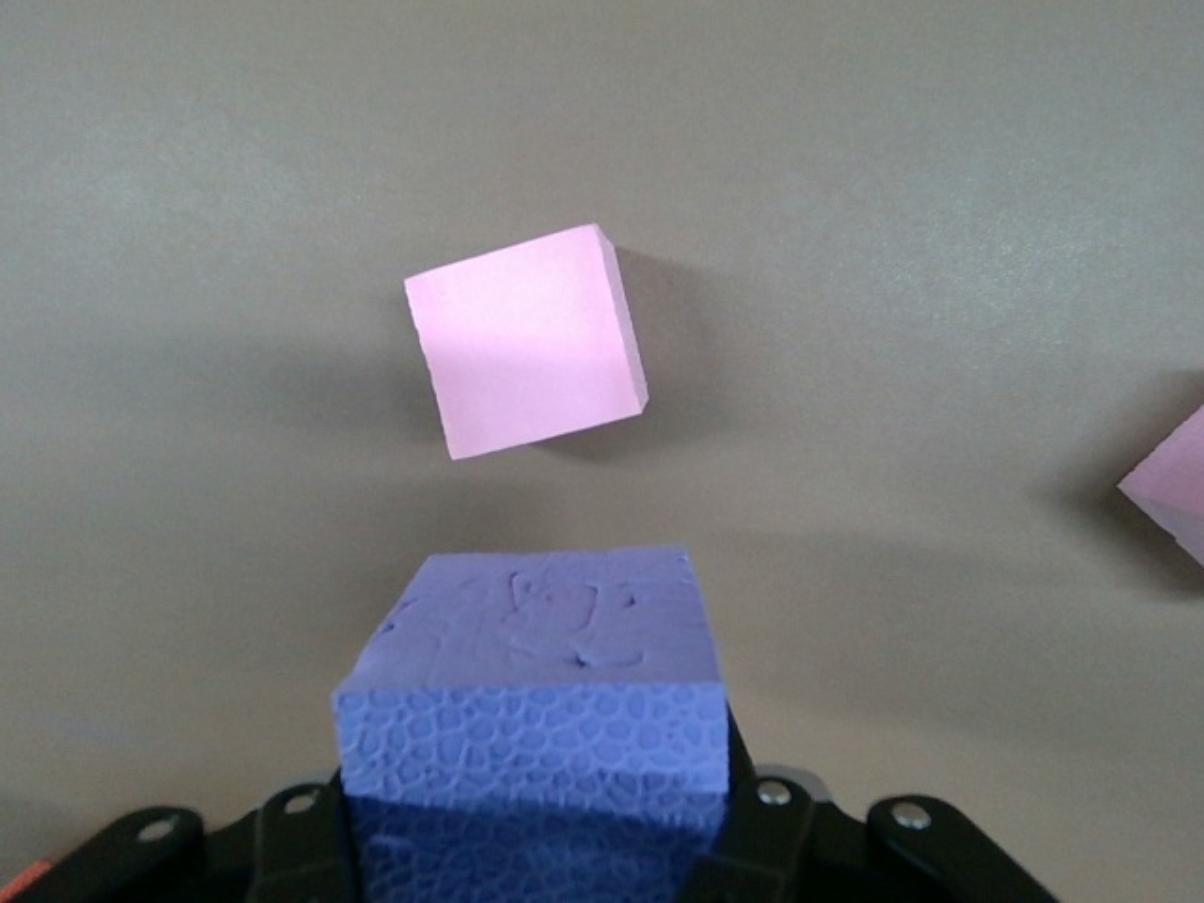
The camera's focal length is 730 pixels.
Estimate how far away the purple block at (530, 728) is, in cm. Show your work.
Actual size ≈ 5.9 cm
Endpoints: (338, 735), (724, 721)
Size in pixels = √((724 - 338)² + (735 - 721)²) = 386 px
Depth = focal length × actual size / size in pixels = 730 × 5.9 / 386 = 11.2 cm
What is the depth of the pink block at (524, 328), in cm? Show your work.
Actual size ≈ 5.8 cm
Endpoints: (504, 250), (552, 435)
Size in pixels = √((552 - 504)² + (435 - 250)²) = 191 px
Depth = focal length × actual size / size in pixels = 730 × 5.8 / 191 = 22.2 cm
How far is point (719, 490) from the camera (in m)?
0.283
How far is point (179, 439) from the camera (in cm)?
30.6
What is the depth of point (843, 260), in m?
0.263
